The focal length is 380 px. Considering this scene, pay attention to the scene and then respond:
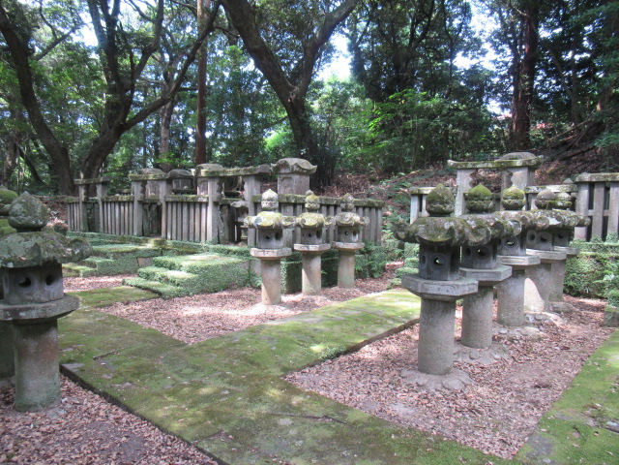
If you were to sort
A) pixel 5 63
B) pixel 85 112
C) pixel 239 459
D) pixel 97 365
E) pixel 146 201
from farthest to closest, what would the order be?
pixel 85 112 > pixel 5 63 > pixel 146 201 > pixel 97 365 > pixel 239 459

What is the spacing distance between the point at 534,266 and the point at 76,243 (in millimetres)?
5527

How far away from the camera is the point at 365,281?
27.2ft

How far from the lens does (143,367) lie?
3438 millimetres

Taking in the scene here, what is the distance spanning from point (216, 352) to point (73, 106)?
15213 mm

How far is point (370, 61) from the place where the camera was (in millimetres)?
17953

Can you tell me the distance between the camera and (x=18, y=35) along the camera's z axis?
41.6 feet

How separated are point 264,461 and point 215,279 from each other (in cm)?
493

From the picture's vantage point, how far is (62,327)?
4508 millimetres

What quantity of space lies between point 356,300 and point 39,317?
4213 millimetres

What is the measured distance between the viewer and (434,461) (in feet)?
7.02

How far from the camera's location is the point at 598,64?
39.0ft

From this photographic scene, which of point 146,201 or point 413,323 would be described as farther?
point 146,201

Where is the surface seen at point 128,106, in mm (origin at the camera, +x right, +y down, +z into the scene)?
(-6524, -4541, 13703)

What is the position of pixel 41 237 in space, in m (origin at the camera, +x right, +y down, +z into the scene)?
(-1.86, 0.04, 2.63)

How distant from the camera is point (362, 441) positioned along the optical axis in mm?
2334

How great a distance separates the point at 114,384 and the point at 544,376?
3.81 m

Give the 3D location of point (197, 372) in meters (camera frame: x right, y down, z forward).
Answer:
(-0.98, 1.23, 3.35)

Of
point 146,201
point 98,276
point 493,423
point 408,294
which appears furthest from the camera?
point 146,201

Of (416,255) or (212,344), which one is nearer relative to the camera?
(212,344)

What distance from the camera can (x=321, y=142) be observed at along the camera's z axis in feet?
44.9

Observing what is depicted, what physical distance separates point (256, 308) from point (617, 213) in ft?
20.5

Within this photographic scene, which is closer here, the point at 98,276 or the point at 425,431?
the point at 425,431
